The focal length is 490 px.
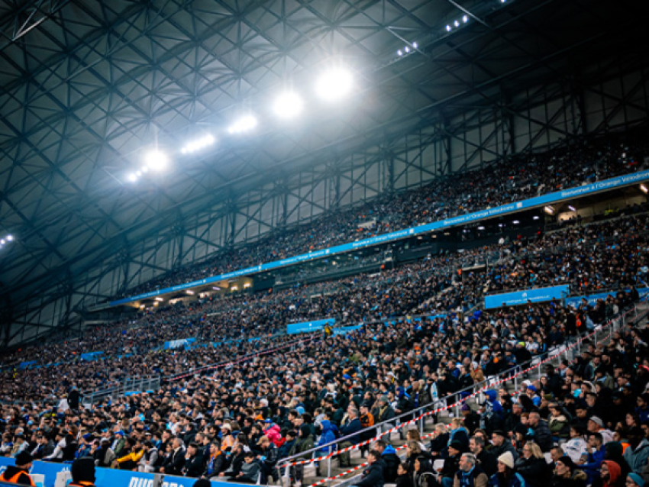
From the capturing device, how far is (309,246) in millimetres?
39156

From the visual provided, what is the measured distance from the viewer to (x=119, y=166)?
37.6 metres

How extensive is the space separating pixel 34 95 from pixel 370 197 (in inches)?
969

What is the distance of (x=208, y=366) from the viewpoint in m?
23.7

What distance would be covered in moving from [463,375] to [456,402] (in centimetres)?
74

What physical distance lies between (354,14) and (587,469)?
24187mm

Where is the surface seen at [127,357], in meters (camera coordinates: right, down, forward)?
(-13.41, 7.78, 33.59)

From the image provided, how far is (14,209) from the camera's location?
38.8 meters

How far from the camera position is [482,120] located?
35938mm

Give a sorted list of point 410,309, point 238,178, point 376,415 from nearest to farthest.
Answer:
1. point 376,415
2. point 410,309
3. point 238,178

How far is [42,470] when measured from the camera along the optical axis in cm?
1061

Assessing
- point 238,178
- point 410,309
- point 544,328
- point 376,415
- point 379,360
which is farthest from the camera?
point 238,178

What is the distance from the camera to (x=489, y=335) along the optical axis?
15094mm

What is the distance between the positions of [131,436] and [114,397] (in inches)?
529

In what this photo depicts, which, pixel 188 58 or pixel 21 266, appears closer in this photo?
pixel 188 58

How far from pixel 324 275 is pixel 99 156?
61.8 ft

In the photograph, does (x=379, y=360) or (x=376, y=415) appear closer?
(x=376, y=415)

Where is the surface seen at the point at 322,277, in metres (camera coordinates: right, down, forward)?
(-0.14, 2.56, 37.12)

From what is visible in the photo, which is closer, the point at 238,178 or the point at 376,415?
the point at 376,415

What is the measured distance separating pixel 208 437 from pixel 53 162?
32.5 metres

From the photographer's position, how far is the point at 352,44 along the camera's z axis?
27484 millimetres

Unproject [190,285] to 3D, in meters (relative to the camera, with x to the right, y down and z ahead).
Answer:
(-12.44, 3.94, 45.75)

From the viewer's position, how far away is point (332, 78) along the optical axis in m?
26.5
